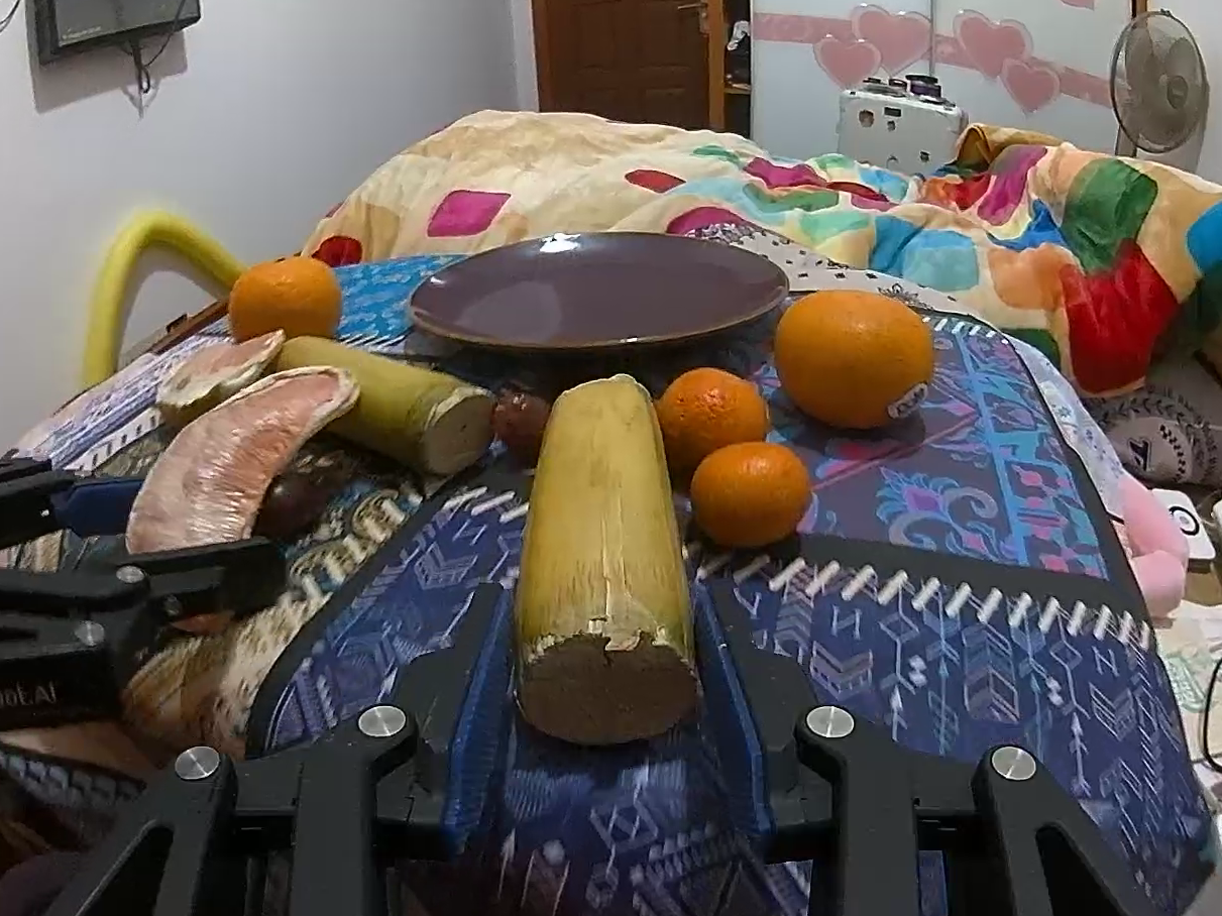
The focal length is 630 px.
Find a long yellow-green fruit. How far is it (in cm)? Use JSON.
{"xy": [602, 593], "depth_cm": 11.1}
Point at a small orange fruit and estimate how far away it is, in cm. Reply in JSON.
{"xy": [748, 492], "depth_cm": 16.0}
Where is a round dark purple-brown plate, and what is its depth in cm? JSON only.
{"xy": [596, 288], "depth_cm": 33.5}
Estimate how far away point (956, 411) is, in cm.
22.6
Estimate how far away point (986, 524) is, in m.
0.171
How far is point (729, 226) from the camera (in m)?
0.503
